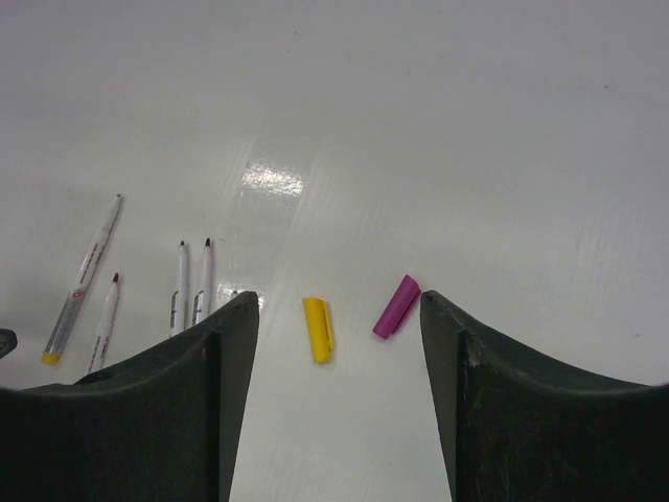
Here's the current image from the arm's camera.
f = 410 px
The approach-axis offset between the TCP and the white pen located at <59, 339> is 53 millimeters.
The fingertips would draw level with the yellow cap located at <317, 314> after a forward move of 54 millimeters.
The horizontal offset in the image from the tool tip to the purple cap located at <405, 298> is 41 millimeters right.
